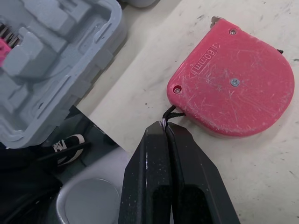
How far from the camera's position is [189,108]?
3.74 inches

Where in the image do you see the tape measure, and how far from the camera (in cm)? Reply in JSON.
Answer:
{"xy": [236, 89], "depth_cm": 9.2}

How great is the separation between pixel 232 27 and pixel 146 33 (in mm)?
56

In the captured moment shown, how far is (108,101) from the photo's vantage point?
0.126m

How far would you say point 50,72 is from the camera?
132mm

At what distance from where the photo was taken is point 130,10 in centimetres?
13.4

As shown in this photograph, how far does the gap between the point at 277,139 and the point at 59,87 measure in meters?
0.131

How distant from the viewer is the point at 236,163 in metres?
0.100

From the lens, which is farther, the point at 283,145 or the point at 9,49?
the point at 9,49

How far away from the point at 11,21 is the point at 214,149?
0.606 ft

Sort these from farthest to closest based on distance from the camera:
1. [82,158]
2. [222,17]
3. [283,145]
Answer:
1. [82,158]
2. [222,17]
3. [283,145]

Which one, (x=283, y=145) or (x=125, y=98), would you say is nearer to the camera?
(x=283, y=145)

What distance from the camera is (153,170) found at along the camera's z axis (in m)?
0.060

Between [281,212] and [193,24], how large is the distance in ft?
0.393

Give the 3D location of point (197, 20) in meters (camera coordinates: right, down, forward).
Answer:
(0.032, -0.063, 0.122)

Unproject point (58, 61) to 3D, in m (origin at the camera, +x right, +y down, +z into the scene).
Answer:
(-0.066, -0.038, 0.132)

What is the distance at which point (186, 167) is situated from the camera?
0.063 metres

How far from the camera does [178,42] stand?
0.122 m
